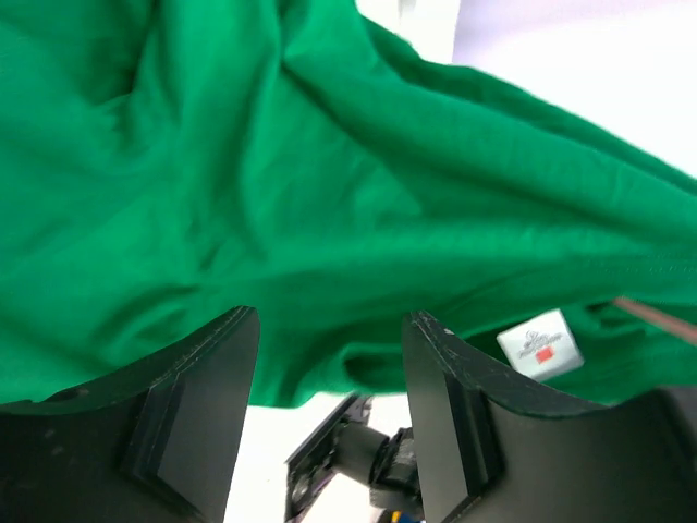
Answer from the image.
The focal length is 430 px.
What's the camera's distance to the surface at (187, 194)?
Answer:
Approximately 0.210 meters.
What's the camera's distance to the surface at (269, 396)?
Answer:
Approximately 0.256 meters.
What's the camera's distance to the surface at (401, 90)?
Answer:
Approximately 0.189 meters.
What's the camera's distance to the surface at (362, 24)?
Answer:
Approximately 0.202 meters.
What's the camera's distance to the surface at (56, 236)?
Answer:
Approximately 0.168 meters.
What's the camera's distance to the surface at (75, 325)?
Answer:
Approximately 0.186 meters.
